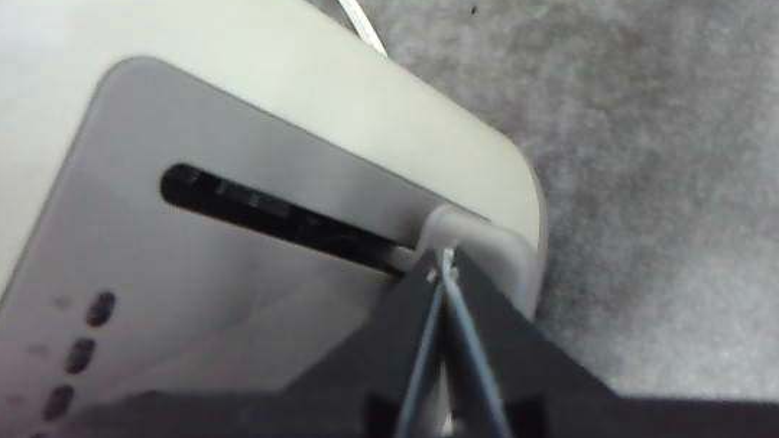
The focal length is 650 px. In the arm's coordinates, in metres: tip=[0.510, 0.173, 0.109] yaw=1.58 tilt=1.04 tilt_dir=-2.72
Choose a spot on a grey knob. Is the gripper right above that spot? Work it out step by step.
Grey knob: pixel (480, 242)
Spot straight below the gripper: (617, 380)
Offset right in the image ≈ -0.007 m
Offset up in the image ≈ 0.021 m
Image right, in the arm's axes = (cos(yaw), sin(yaw)) = (cos(1.58), sin(1.58)) = (-0.009, 1.000)
Image up, in the arm's axes = (-sin(yaw), cos(yaw)) = (-1.000, -0.009)
Move = offset right × image right + offset up × image up = -0.007 × (-0.009, 1.000) + 0.021 × (-1.000, -0.009) = (-0.021, -0.007) m
Goal = tip + move = (0.510, 0.173) + (-0.021, -0.007) = (0.489, 0.166) m
Distance to move = √((-0.021)² + (-0.007)²) = 0.022 m
Lined up (within 0.02 m)? 0.022 ≥ 0.02, so no
